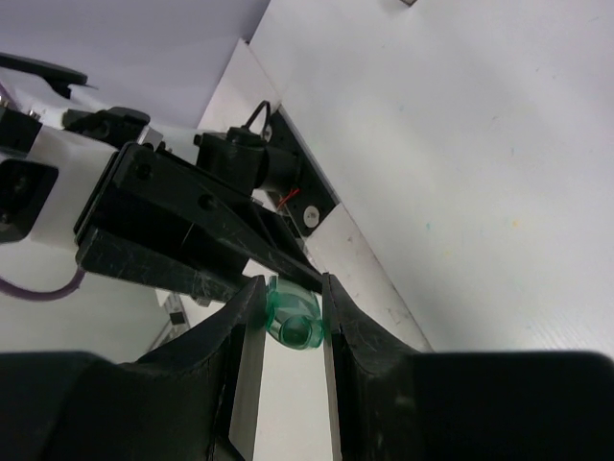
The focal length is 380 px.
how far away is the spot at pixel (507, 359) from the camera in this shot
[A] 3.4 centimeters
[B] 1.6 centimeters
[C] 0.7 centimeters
[A] 3.4 centimeters
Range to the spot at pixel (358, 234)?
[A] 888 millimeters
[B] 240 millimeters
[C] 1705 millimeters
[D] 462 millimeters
[D] 462 millimeters
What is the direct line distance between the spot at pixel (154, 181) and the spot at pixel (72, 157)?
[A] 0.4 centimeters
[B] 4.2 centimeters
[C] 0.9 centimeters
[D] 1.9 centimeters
[B] 4.2 centimeters
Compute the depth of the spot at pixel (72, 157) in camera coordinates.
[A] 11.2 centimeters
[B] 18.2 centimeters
[B] 18.2 centimeters
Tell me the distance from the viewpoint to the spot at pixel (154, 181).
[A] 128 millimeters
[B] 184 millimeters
[B] 184 millimeters
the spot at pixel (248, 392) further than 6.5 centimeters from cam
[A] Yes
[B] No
[A] Yes
